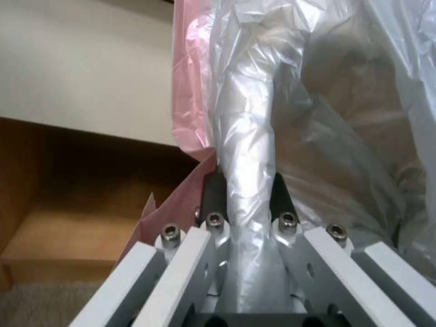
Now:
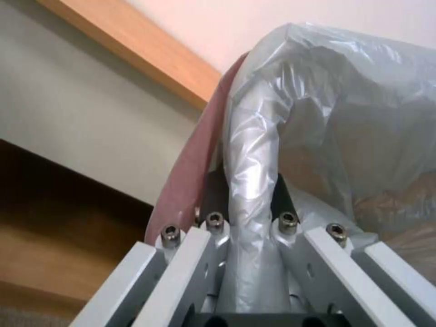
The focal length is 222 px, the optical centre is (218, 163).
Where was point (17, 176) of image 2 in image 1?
[58, 169]
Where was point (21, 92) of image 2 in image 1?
[21, 63]
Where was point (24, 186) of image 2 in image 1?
[65, 176]
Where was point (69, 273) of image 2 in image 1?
[119, 240]
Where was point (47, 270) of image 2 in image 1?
[99, 242]
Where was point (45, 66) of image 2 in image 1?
[34, 23]
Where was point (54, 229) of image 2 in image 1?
[99, 206]
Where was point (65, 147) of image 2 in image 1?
[79, 110]
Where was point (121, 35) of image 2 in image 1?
out of view
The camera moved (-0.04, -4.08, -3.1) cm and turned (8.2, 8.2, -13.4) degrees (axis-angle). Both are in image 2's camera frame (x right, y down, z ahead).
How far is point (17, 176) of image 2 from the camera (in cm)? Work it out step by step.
In image 1: (58, 169)
Lens distortion: small
Without the rotation = (58, 169) rotated by (-8.2, -8.2, 13.4) degrees = (3, 157)
Parallax in y = 157 − 176 = -19 px
Pixels from centre = 157 − 163 = -6 px
Depth = (focal length × move down − pixels from centre × move ahead) / parallax = (222 × (-4.08) − (-6) × (-3.1)) / (-19) = (-905.76 − 18.6) / (-19) = -924.36 / (-19) = 48.7 cm
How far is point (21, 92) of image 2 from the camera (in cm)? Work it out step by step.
In image 1: (21, 63)
Lens distortion: small, but non-square pixels can throw off triangulation
Depth by eye ≈ 25.3 cm
